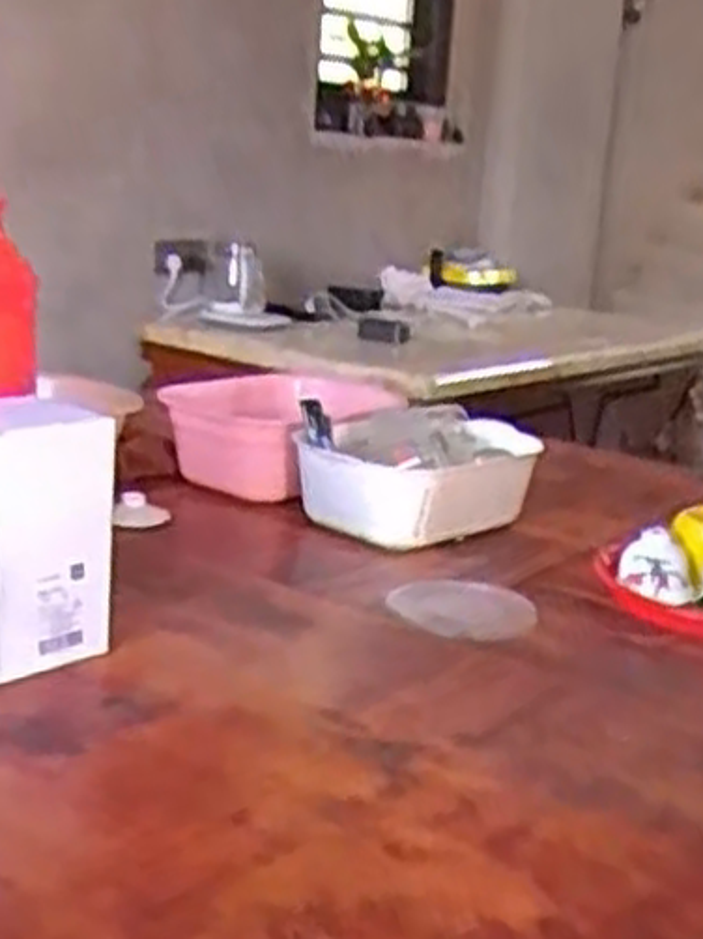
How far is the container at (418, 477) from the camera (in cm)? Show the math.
Edge pixels: (298, 482), (544, 448)
Real size ≈ 29.4 cm
Size in pixels = √((544 - 298)² + (482 - 448)²) = 248 px
Focal length ≈ 1300 px
Depth = focal length · real size / size in pixels = 1300 · 29.4 / 248 = 154.1 cm
